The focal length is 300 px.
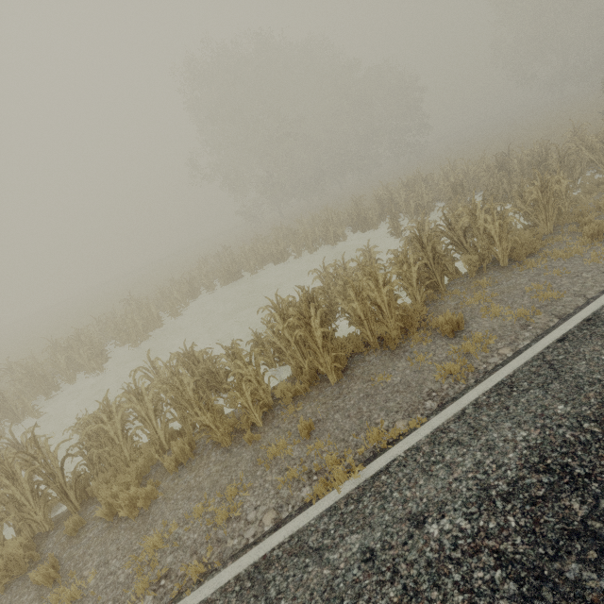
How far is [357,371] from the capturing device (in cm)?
636

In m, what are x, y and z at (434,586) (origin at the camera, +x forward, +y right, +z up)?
(2.80, 1.23, -2.64)

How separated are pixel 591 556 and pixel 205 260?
22.4 metres

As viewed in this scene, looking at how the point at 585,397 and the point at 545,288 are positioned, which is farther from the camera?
the point at 545,288

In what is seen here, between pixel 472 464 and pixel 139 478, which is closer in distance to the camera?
pixel 472 464

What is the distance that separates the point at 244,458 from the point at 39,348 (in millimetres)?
24170

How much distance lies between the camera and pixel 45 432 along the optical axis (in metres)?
10.7

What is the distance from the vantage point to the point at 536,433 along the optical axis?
3.68 m

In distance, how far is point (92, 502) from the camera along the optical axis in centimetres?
586

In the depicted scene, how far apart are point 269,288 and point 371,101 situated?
1108 inches

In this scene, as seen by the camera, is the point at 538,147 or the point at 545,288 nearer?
the point at 545,288

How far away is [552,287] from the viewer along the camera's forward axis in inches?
252

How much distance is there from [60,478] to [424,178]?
1955 cm

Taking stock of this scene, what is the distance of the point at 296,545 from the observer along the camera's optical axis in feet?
11.8

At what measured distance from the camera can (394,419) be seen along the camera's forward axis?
4910mm

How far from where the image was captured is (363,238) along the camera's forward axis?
699 inches

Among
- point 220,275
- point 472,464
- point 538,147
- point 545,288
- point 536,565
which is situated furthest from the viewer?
point 220,275

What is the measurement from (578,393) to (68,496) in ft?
28.4

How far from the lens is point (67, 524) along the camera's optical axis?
17.4 ft

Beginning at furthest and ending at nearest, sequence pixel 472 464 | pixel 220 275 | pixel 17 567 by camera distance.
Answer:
1. pixel 220 275
2. pixel 17 567
3. pixel 472 464

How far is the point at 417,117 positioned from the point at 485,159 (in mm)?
26127
